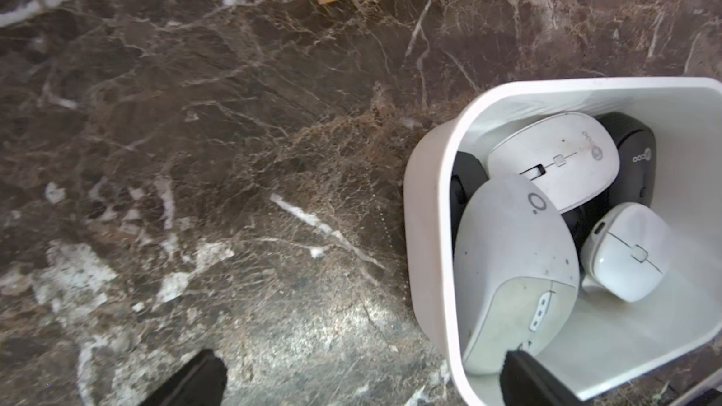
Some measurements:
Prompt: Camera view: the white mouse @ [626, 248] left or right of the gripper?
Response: right

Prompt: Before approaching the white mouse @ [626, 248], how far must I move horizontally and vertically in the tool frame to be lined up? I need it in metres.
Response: 0.178 metres to the right, 0.035 metres down

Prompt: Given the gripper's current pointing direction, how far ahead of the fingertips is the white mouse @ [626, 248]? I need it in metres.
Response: 0.104 metres

